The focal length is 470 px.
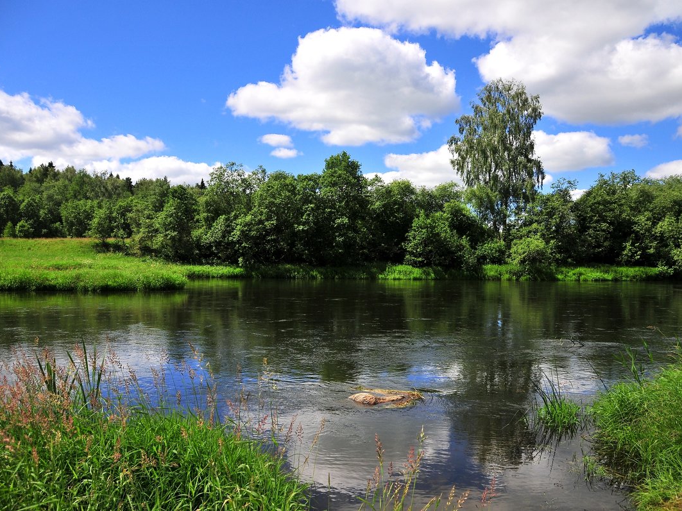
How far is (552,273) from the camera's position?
175 ft

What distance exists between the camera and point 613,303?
28.9 meters

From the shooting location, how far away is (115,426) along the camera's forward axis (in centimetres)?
519

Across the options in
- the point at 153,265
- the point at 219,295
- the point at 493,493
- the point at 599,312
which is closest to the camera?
the point at 493,493

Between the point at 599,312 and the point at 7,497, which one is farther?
the point at 599,312

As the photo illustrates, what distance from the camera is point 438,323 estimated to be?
69.6 ft

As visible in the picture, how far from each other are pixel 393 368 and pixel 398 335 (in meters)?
5.39

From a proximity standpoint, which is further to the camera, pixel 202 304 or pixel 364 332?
pixel 202 304

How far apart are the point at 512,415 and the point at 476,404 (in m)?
0.85

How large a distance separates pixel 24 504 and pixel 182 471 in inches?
52.8

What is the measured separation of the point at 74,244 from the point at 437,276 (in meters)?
52.2

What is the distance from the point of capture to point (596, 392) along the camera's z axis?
1039 cm

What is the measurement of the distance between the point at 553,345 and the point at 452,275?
126 feet

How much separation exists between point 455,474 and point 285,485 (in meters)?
2.88

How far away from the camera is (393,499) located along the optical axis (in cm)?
565

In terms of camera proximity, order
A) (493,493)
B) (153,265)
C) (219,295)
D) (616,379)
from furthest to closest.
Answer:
(153,265) > (219,295) > (616,379) > (493,493)

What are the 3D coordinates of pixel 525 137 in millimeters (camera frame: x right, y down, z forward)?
(22189, -14224, 56382)

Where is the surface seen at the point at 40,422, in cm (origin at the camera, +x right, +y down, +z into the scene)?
(-266, 147, 421)

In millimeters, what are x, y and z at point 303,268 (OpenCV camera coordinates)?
(-4289, 1530, 53526)

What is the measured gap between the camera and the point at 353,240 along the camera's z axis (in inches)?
2245

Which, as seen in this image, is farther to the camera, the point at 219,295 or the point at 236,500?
the point at 219,295

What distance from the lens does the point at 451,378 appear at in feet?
38.9

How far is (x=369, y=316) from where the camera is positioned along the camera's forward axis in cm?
2342
